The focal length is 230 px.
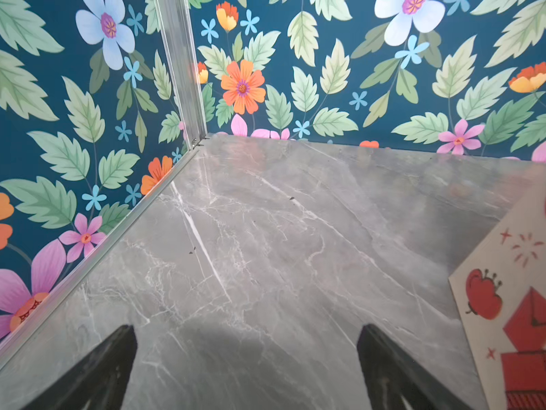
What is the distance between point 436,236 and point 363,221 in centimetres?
7.1

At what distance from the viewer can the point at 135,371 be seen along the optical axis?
0.151 m

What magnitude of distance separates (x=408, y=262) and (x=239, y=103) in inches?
14.87

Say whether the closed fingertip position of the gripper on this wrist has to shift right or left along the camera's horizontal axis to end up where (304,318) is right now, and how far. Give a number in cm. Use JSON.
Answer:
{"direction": "right", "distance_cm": 3.5}

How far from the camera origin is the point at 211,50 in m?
0.403

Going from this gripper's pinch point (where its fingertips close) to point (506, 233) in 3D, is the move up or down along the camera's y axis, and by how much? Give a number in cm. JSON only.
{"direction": "up", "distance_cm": 3.4}

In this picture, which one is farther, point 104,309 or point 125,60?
point 125,60

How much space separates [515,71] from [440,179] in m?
0.174

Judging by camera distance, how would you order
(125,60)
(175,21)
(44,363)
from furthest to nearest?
(175,21) → (125,60) → (44,363)

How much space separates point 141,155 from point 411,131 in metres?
0.459

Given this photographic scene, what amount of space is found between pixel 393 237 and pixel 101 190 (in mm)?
374

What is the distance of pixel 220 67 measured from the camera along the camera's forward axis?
41.7 cm

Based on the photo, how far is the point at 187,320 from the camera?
0.179 metres

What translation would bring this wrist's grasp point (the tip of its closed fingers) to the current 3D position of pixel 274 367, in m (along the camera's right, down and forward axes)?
(0.011, 0.054, 0.066)

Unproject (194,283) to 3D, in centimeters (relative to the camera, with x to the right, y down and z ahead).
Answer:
(-7.4, 6.8, 20.4)

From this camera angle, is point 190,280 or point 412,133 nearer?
point 190,280

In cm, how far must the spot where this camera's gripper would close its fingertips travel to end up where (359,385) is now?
10.9

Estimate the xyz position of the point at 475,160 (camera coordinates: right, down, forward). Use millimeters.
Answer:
(296, -61, 372)

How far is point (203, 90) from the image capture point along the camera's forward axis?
1.466ft

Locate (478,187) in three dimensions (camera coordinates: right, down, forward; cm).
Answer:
(26.1, -2.1, 32.3)

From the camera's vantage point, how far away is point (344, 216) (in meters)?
0.277

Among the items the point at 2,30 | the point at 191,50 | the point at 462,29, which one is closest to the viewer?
the point at 2,30

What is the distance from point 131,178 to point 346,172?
0.335 metres

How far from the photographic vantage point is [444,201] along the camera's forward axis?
30.2 centimetres

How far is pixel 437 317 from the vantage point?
7.61 inches

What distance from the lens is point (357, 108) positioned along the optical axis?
0.413m

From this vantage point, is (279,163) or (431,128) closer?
(279,163)
